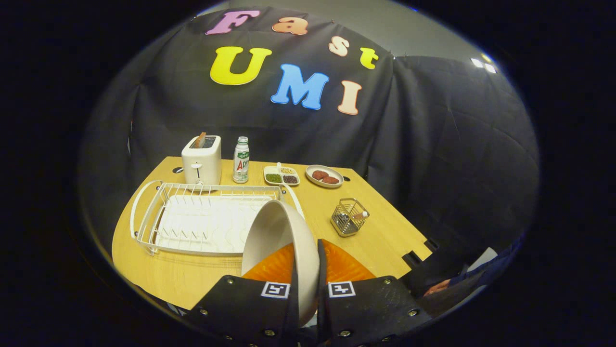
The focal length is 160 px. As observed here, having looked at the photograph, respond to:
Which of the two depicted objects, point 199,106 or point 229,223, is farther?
point 199,106

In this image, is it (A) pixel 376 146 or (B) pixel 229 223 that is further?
(A) pixel 376 146

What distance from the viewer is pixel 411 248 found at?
1.359ft

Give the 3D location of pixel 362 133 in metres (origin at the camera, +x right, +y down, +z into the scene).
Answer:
(0.400, -0.419, 1.143)

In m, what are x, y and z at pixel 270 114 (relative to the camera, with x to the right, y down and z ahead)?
(-0.233, -0.423, 0.807)

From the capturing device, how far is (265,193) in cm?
52.8

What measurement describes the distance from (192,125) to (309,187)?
728 millimetres

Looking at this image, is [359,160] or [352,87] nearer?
[352,87]

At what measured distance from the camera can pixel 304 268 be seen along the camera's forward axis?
8.6cm

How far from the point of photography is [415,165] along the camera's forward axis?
940mm

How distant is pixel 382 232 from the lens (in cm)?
48.4

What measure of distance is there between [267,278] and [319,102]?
3.396 feet

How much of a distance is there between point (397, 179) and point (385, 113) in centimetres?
61.4

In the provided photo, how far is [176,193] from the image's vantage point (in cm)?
38.5

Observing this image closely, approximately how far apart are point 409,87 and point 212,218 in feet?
4.960

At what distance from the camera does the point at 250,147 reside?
85.6 centimetres

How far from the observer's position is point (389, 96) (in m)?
1.029

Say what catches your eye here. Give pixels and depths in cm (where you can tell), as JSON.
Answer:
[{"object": "plate", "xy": [276, 241]}, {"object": "dish rack", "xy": [202, 217], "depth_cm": 35.7}, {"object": "tabletop", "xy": [385, 231], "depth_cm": 49.0}, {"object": "basket", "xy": [349, 217]}, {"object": "toaster", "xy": [202, 159], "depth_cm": 39.9}]
